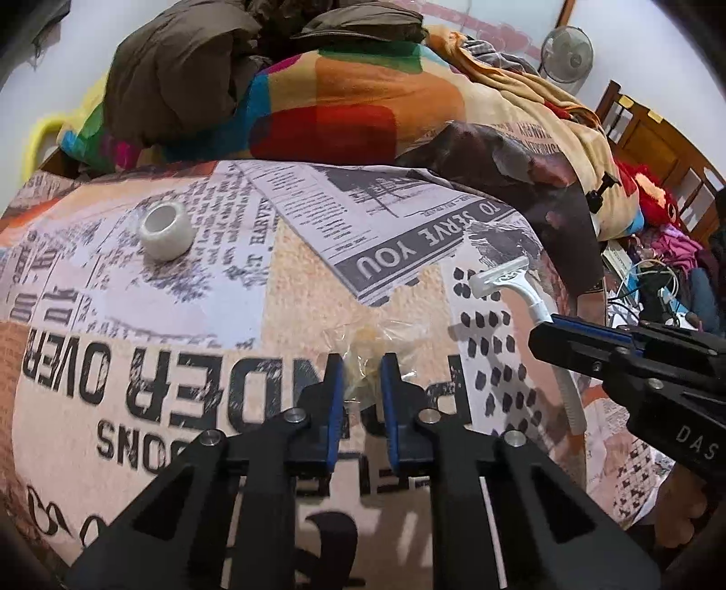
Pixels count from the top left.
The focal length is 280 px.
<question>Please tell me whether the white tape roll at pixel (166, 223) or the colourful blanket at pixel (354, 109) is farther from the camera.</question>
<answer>colourful blanket</answer>
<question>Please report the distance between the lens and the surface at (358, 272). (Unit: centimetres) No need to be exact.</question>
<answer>17</answer>
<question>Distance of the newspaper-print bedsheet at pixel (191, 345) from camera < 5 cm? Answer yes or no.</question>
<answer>no</answer>
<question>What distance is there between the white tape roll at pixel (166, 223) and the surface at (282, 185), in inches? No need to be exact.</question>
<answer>4</answer>
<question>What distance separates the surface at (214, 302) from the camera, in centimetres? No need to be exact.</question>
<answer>14</answer>
